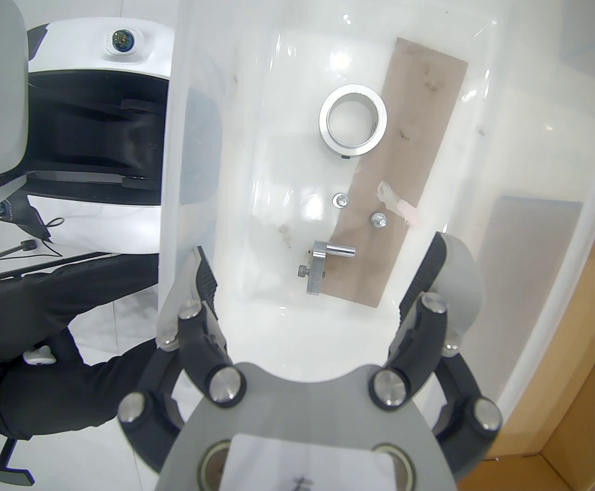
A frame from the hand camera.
the bracket at (320, 267) depth from viewpoint	196 millimetres
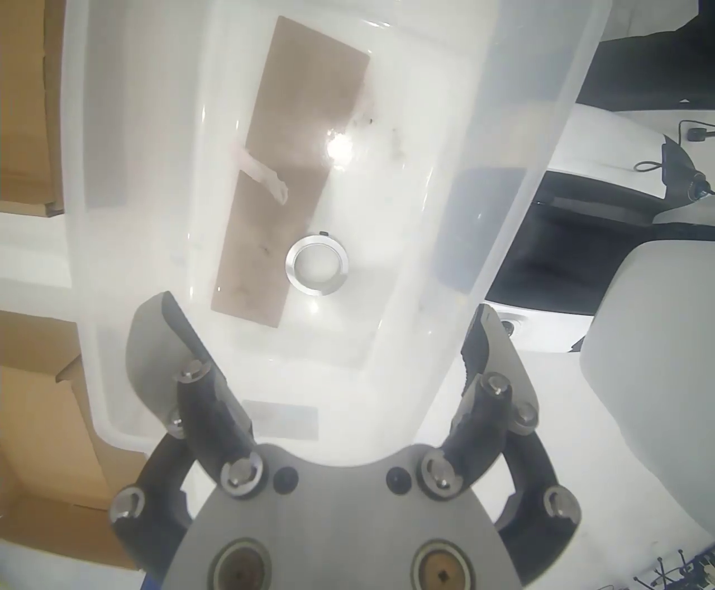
the brown cardboard strip at (289, 184) depth from viewpoint	193 millimetres
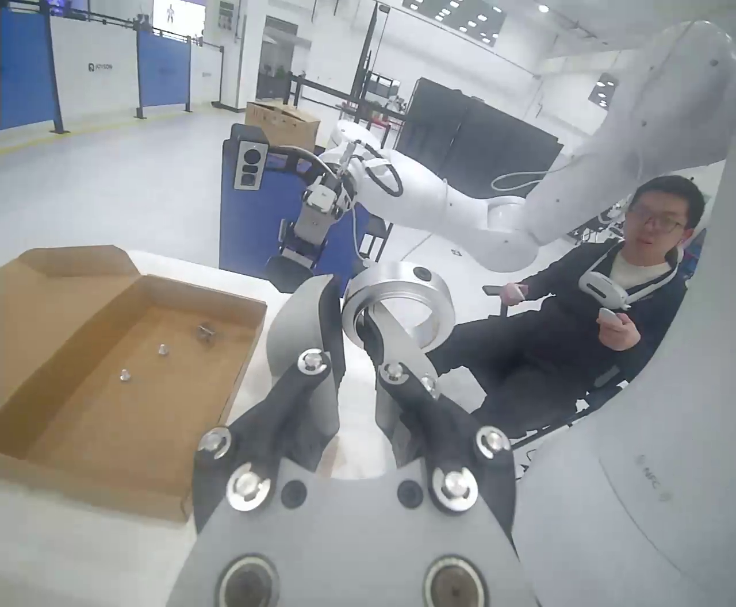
point (92, 319) depth from viewpoint	366 millimetres
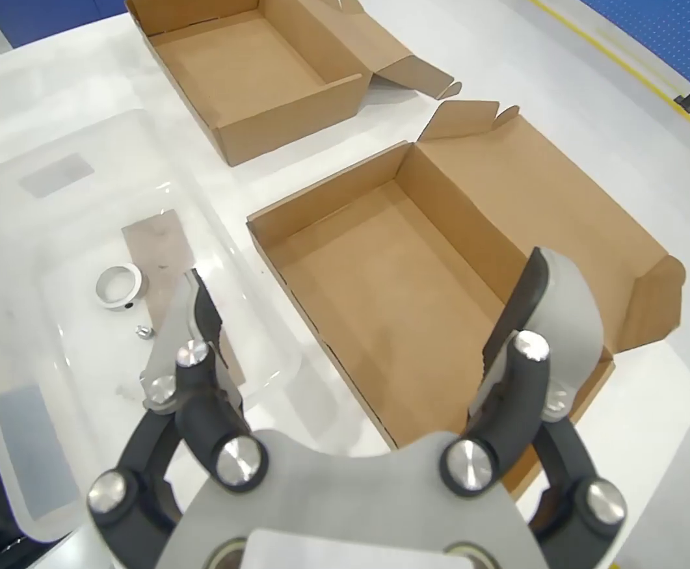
point (93, 287) depth from viewpoint	303 millimetres
